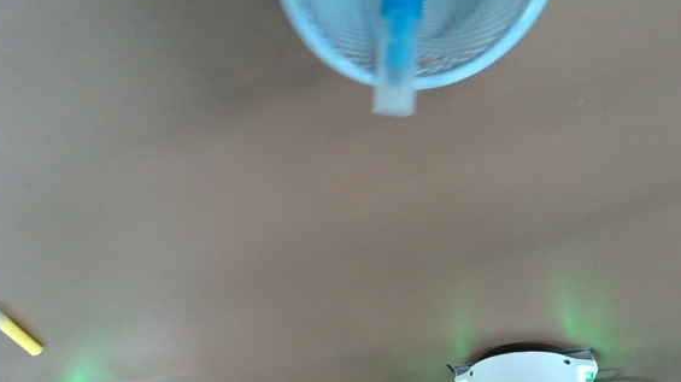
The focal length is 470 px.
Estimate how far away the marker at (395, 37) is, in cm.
18.0
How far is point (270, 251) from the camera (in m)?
0.452
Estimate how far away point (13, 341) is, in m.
0.675
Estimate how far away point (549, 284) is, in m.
0.475
